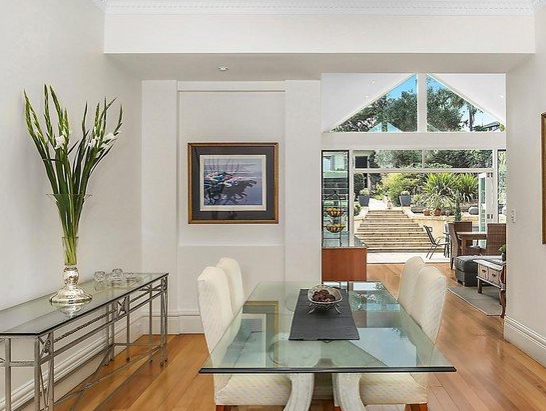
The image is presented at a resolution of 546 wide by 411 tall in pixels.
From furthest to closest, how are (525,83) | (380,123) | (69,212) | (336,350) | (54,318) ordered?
1. (380,123)
2. (525,83)
3. (69,212)
4. (54,318)
5. (336,350)

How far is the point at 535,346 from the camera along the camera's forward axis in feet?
12.5

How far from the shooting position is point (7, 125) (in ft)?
9.30

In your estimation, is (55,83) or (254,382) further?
(55,83)

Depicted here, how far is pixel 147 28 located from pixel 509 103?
3.17 metres

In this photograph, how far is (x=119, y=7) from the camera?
13.3ft

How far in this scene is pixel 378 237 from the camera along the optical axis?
1185 cm

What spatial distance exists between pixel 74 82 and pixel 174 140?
1.47 metres

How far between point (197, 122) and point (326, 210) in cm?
189

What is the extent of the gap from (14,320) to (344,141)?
7450mm

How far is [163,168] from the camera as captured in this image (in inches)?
198

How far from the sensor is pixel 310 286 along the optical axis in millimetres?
3586

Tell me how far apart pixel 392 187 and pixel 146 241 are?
307 inches

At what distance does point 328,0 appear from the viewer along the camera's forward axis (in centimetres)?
385

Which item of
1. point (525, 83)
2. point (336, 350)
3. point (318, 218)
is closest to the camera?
point (336, 350)

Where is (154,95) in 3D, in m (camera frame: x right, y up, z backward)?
(-1.15, 1.08, -5.00)

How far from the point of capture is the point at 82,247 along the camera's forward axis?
12.3ft

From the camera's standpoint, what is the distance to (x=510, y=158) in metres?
4.25

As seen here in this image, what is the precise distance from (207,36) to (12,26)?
4.86 ft

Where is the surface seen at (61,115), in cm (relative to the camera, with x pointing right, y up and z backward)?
(-120, 52, -299)

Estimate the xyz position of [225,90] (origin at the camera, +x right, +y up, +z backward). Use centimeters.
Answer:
(-47, 115, -503)

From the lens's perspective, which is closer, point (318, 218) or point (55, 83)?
point (55, 83)

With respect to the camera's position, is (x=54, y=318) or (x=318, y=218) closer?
(x=54, y=318)
